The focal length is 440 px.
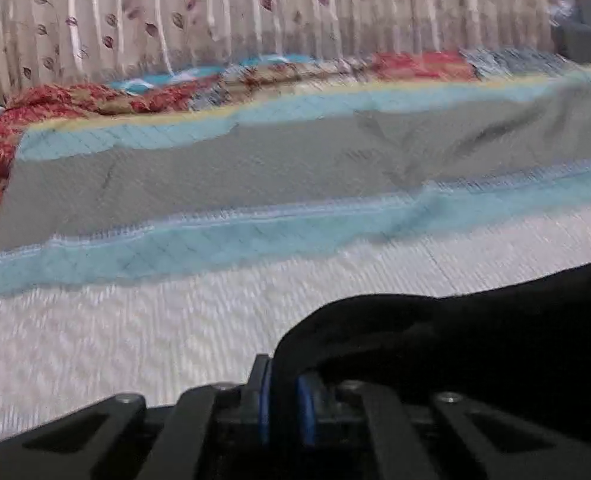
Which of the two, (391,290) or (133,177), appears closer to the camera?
(391,290)

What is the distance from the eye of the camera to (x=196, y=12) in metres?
1.139

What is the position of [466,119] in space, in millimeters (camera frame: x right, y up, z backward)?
(284, 202, -676)

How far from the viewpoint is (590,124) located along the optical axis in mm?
622

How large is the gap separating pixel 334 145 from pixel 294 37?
2.399 feet

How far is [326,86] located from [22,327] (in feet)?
2.181

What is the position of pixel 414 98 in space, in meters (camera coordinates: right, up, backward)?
(0.214, 0.255, -0.747)

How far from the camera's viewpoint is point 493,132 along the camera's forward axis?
2.117ft

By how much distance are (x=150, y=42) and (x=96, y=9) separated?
21.4 centimetres

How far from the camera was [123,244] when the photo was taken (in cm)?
56.9

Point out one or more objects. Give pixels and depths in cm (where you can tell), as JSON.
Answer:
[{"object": "bed cover", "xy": [135, 329], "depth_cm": 44.2}, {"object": "black pants", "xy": [545, 329]}]

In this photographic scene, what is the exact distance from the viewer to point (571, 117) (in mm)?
635

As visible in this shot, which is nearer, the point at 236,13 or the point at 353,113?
the point at 353,113

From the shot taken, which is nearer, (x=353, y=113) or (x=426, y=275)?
(x=426, y=275)

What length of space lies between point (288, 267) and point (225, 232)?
10.7 centimetres

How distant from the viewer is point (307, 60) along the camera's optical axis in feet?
3.709

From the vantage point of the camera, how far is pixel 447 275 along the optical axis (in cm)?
45.4

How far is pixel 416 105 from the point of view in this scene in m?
0.727
